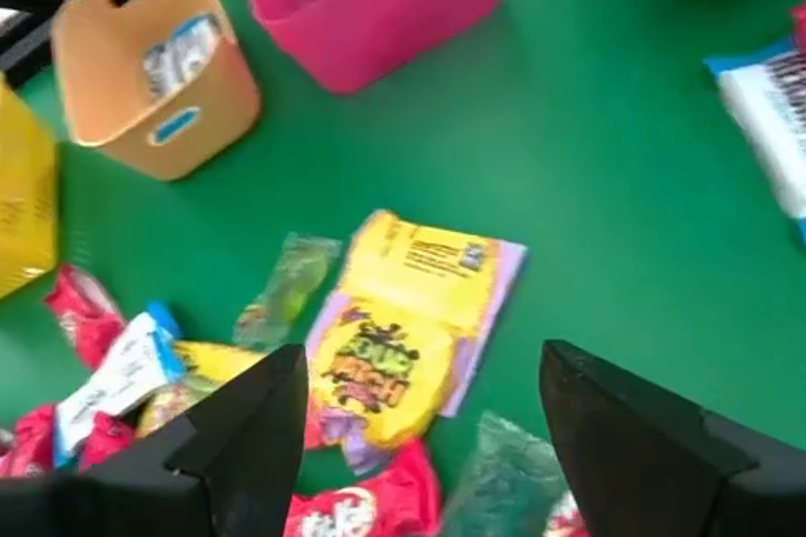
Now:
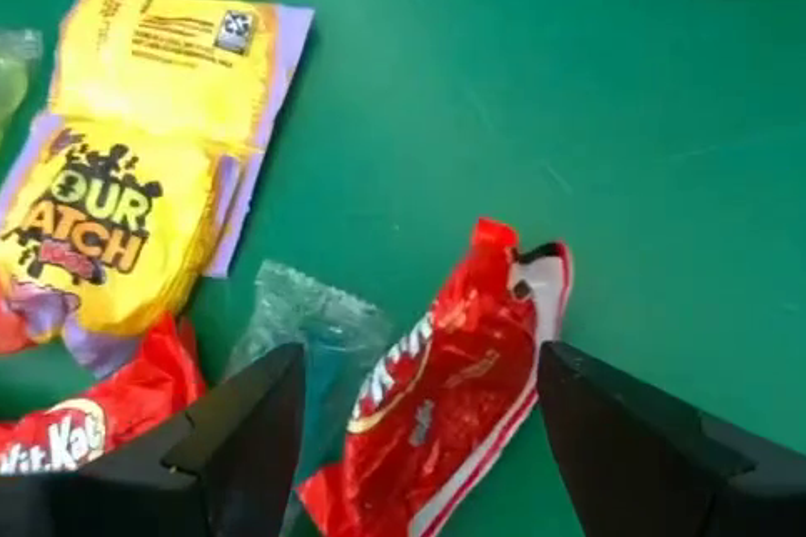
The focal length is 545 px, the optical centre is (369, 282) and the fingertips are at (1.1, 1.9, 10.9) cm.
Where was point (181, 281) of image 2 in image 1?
[426, 416]
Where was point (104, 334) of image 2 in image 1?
[375, 446]
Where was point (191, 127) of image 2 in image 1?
[439, 315]
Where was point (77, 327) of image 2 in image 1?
[359, 439]
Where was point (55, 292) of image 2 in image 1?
[352, 415]
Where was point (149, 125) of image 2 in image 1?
[412, 311]
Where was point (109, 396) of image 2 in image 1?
[376, 488]
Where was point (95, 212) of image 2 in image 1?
[377, 365]
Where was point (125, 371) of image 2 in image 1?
[387, 473]
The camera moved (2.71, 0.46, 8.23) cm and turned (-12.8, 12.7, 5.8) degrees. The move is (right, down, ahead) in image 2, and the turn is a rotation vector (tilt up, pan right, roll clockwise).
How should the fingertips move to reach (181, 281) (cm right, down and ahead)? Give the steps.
In image 1: (426, 416)
Lens distortion: small
With the camera's turn undone = (426, 416) rotated by (12.8, -12.7, -5.8) degrees = (311, 291)
Disparity in x = 311 - 181 = 130 px
Pixels from centre = 311 - 369 = -58 px
Depth = (focal length · move right - pixels from centre · move ahead) / disparity = (545 · 2.71 - (-58) · 8.23) / 130 = (1476.95 - (-477.34)) / 130 = 1954.29 / 130 = 15.0 cm
Right of the camera = (x - centre x) · depth / focal length = (181 - 369) · 15.0 / 545 = -5.2 cm
Down from the camera = (y - centre y) · depth / focal length = (281 - 282) · 15.0 / 545 = 0.0 cm
From the fingertips = (right, down, depth) - fingertips = (-5.2, 0.0, 15.0) - (1.1, 1.9, 10.9) = (-6.3, -1.9, 4.1) cm
Between the fingers? no
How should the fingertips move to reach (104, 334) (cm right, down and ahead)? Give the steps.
In image 1: (375, 446)
Lens distortion: small
With the camera's turn undone = (375, 446) rotated by (12.8, -12.7, -5.8) degrees = (265, 326)
Disparity in x = 265 - 104 = 161 px
Pixels from centre = 265 - 369 = -104 px
Depth = (focal length · move right - pixels from centre · move ahead) / disparity = (545 · 2.71 - (-104) · 8.23) / 161 = (1476.95 - (-855.92)) / 161 = 2332.87 / 161 = 14.5 cm
Right of the camera = (x - centre x) · depth / focal length = (104 - 369) · 14.5 / 545 = -7.1 cm
Down from the camera = (y - centre y) · depth / focal length = (334 - 282) · 14.5 / 545 = 1.4 cm
From the fingertips = (right, down, depth) - fingertips = (-7.1, 1.4, 14.5) - (1.1, 1.9, 10.9) = (-8.2, -0.5, 3.6) cm
Between the fingers? no
